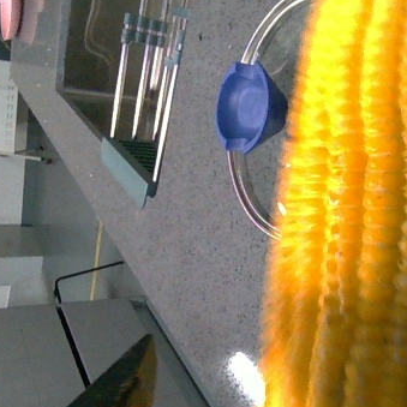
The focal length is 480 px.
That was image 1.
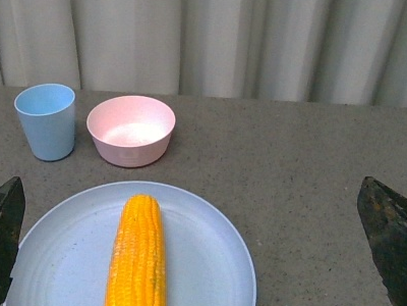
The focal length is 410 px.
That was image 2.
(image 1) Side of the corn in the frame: right.
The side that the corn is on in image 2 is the left.
